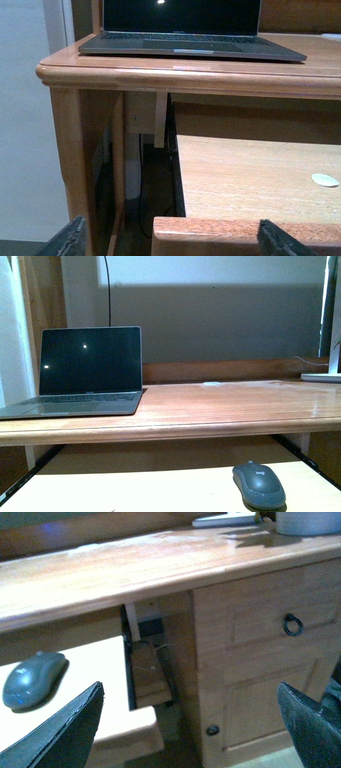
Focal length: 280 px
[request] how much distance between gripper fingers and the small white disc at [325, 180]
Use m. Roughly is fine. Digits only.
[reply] 0.24
